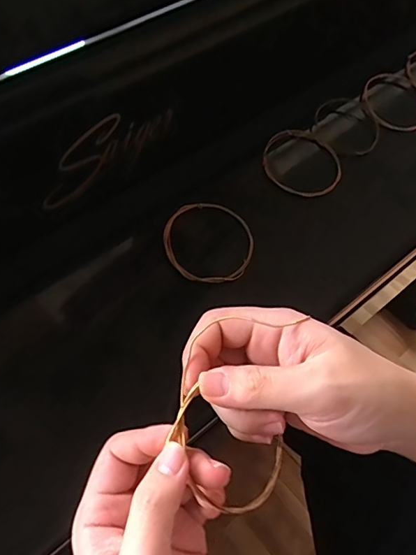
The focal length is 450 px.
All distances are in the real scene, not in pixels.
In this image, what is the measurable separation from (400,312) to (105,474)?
1.088m

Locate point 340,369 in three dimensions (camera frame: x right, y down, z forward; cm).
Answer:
(6.3, 4.3, 21.2)

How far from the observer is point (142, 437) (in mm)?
220

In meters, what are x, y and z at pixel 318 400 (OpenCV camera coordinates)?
(0.050, 0.056, 0.204)

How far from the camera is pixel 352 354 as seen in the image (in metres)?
0.223

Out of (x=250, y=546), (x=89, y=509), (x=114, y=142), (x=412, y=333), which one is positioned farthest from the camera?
(x=412, y=333)

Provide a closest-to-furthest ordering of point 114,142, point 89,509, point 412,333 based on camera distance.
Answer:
point 89,509 → point 114,142 → point 412,333

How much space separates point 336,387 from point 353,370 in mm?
16

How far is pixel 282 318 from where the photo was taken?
0.234 metres

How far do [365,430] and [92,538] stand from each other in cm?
13.7

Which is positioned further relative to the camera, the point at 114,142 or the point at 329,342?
the point at 114,142

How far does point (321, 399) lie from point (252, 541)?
85.8 cm

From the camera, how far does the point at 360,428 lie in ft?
0.694

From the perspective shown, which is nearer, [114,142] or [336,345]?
[336,345]

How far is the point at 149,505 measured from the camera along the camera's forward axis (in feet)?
0.618

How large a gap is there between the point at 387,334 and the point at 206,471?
1.083 meters

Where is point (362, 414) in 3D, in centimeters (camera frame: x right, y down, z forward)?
(7.2, 6.4, 20.9)

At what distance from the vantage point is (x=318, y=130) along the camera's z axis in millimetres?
430

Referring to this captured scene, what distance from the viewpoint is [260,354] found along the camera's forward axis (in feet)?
0.782

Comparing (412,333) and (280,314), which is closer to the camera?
(280,314)

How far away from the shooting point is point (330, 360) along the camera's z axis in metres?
0.215

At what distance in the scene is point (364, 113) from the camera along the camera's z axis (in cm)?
44.3

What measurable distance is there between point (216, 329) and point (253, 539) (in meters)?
0.855
